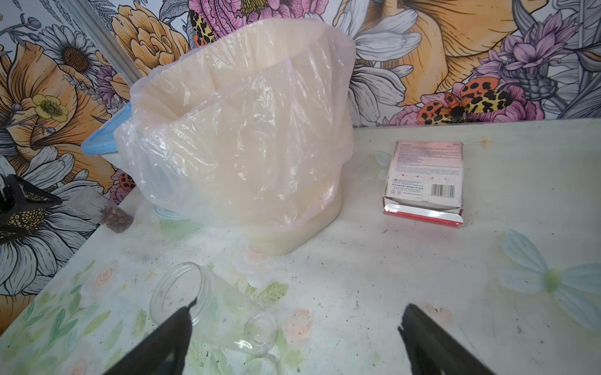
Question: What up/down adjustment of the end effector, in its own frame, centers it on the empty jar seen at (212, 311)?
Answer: down: 8.2 centimetres

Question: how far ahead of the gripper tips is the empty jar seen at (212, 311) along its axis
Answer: 6.2 centimetres

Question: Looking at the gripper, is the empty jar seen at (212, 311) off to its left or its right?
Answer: left

